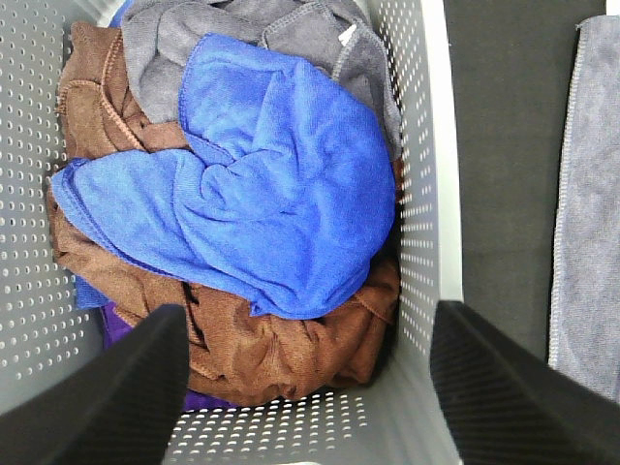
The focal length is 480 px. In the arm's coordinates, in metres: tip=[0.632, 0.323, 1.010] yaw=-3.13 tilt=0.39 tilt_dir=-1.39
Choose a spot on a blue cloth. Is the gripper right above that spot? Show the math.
Blue cloth: at (274, 217)
Spot straight below the gripper: (323, 262)
Gap right in the picture ~ -0.035 m
Gap up in the picture ~ 0.031 m
Picture right, in the arm's axes = (cos(yaw), sin(yaw)) = (cos(-3.13), sin(-3.13)) = (-1.000, -0.012)
Picture up, in the arm's axes = (-sin(yaw), cos(yaw)) = (0.012, -1.000)
Move = gap right * picture right + gap up * picture up = -0.035 * (-1.000, -0.012) + 0.031 * (0.012, -1.000) = (0.035, -0.031) m
Target = tip + move = (0.632, 0.323) + (0.035, -0.031) = (0.667, 0.292) m
Distance to move = sqrt(0.035**2 + (-0.031)**2) = 0.047 m
Lined up (within 0.02 m)? 0.047 >= 0.02, so no
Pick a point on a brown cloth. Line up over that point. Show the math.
Brown cloth: at (248, 360)
Spot straight below the gripper: (323, 262)
Gap right in the picture ~ -0.049 m
Gap up in the picture ~ -0.066 m
Picture right, in the arm's axes = (cos(yaw), sin(yaw)) = (cos(-3.13), sin(-3.13)) = (-1.000, -0.012)
Picture up, in the arm's axes = (-sin(yaw), cos(yaw)) = (0.012, -1.000)
Move = gap right * picture right + gap up * picture up = -0.049 * (-1.000, -0.012) + (-0.066) * (0.012, -1.000) = (0.048, 0.067) m
Target = tip + move = (0.632, 0.323) + (0.048, 0.067) = (0.680, 0.390) m
Distance to move = sqrt(0.048**2 + 0.067**2) = 0.082 m
Lined up before moving (within 0.02 m)? 0.082 >= 0.02, so no
